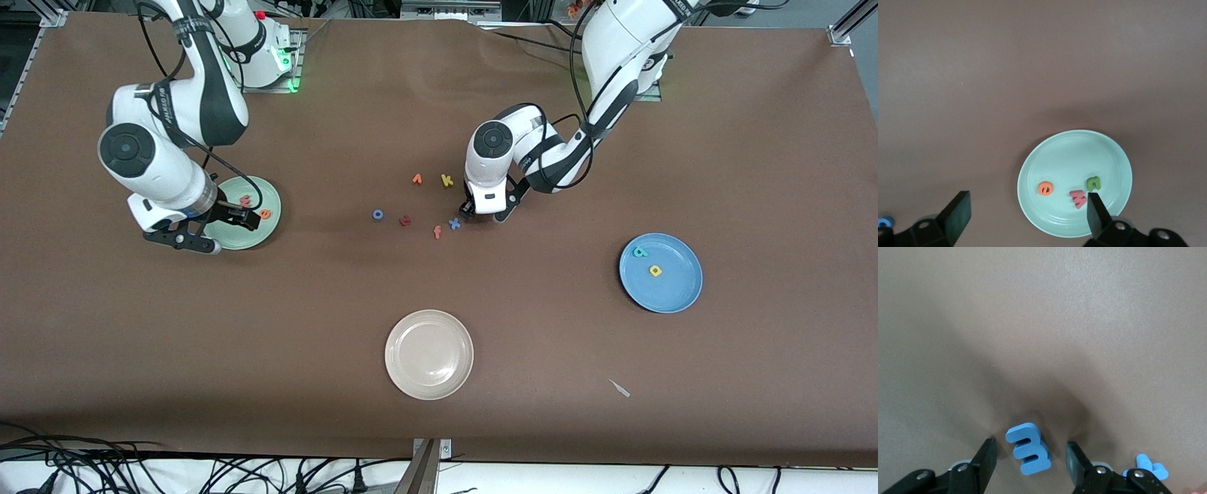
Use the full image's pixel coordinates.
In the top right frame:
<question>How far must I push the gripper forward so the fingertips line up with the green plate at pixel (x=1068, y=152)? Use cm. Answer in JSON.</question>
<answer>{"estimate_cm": 17.8}</answer>
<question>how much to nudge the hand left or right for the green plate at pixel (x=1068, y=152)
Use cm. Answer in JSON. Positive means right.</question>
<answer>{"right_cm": 5.5}</answer>
